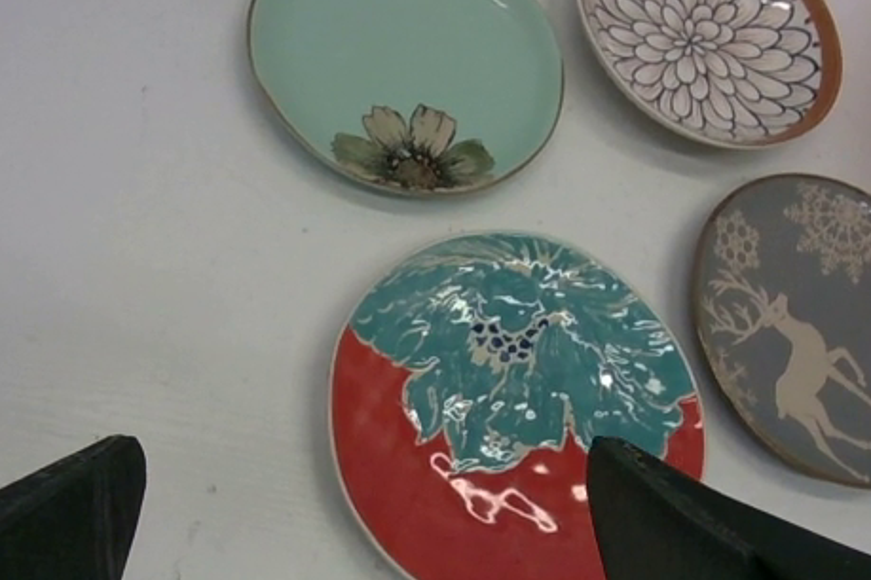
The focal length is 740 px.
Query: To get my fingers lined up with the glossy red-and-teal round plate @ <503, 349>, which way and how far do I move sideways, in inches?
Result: 3 in right.
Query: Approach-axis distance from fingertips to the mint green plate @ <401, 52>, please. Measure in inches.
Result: 14 in more.
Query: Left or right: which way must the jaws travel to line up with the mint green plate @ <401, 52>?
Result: Right!
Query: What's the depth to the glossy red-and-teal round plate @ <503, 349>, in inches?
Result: Its depth is about 16 in.
